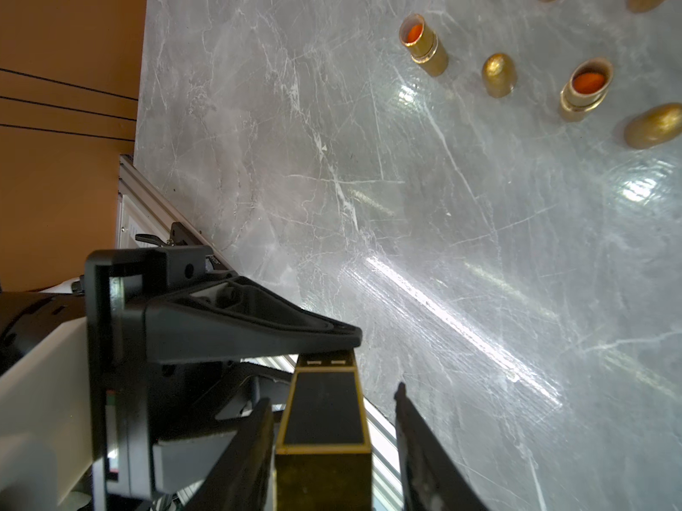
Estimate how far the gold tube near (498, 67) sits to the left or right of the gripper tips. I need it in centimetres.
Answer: Right by 9.8 cm
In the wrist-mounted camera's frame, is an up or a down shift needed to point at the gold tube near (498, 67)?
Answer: Up
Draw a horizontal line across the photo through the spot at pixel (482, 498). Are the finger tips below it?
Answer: No
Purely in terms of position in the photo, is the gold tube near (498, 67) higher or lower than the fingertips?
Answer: Higher
